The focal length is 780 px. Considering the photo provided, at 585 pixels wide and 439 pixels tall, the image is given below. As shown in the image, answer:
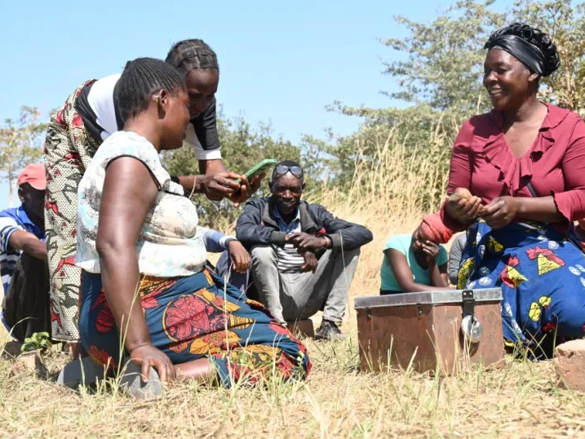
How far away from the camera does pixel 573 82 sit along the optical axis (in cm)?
1108

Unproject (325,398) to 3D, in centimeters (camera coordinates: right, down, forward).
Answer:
(12, 65, 284)

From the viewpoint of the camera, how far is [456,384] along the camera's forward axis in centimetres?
299

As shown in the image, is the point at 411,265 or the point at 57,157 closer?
the point at 57,157

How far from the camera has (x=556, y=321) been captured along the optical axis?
390cm

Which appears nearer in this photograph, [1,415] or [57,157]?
[1,415]

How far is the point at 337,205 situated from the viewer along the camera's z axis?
33.4 feet

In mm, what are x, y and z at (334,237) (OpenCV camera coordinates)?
(331, 137, 6062)

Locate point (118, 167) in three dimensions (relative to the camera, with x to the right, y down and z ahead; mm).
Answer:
(-659, -196, 2951)

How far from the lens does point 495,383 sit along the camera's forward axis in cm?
311

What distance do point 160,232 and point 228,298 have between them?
425 mm

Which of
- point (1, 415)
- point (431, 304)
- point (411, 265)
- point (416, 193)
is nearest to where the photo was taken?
point (1, 415)

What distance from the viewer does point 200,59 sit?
397 centimetres

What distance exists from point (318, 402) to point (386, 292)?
322 centimetres

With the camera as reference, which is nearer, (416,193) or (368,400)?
(368,400)

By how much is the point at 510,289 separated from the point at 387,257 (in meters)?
1.71

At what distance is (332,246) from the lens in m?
6.10

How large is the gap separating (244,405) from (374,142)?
50.7ft

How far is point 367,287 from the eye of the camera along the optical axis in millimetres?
8592

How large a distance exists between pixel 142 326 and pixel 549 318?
2.13m

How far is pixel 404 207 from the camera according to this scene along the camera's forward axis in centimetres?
1011

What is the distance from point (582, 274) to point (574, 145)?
663 millimetres

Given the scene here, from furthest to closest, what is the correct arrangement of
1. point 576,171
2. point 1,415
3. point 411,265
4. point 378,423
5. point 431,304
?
point 411,265
point 576,171
point 431,304
point 1,415
point 378,423
